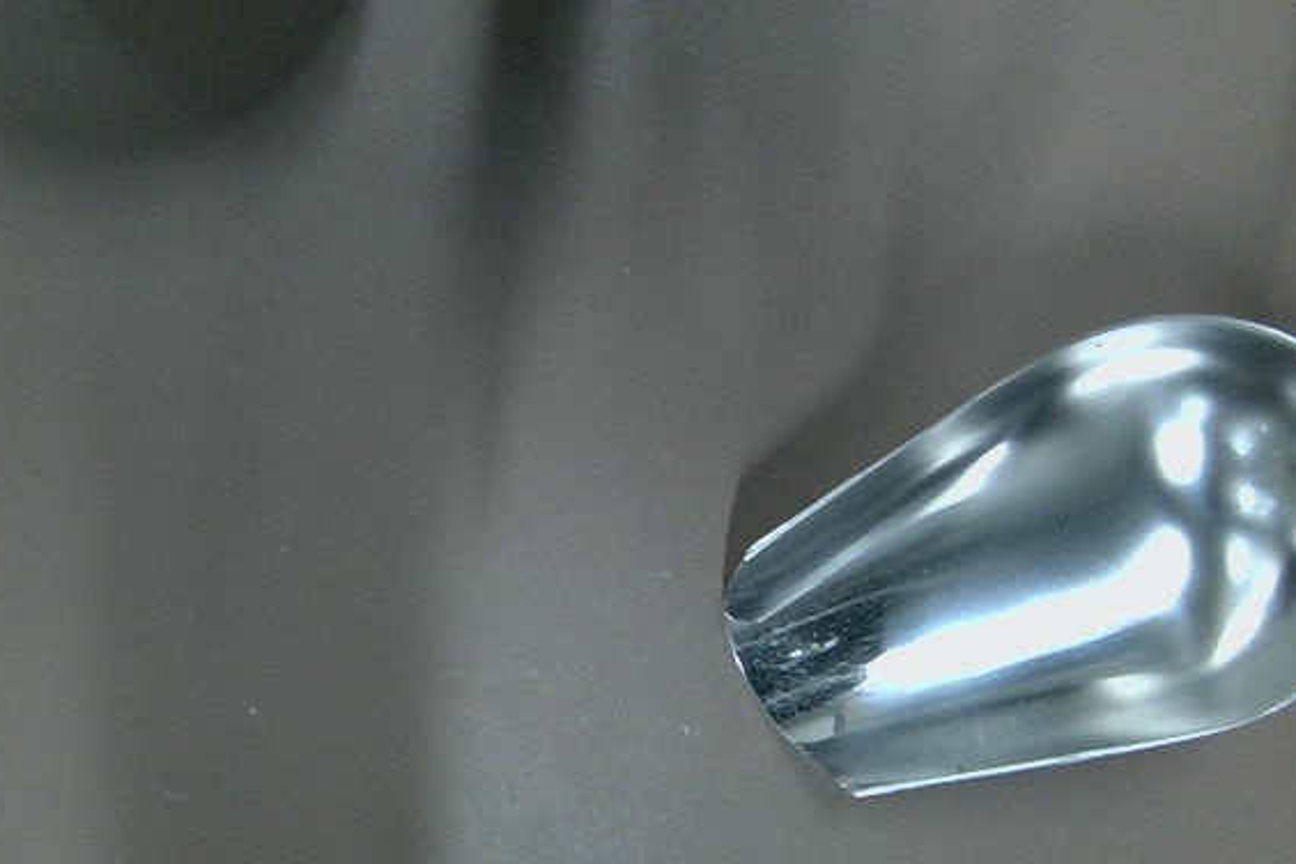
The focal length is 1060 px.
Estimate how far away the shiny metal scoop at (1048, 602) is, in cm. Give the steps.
True span ≈ 9.4 cm
Edge pixels: (1004, 381), (1080, 760)
Apparent span = √((1080 − 1004)² + (760 − 381)²) = 387 px
Depth = focal length × true span ÷ apparent span = 1060 × 9.4 ÷ 387 = 25.7 cm
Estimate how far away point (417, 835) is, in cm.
28.5
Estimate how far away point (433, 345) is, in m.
0.263
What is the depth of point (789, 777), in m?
0.283
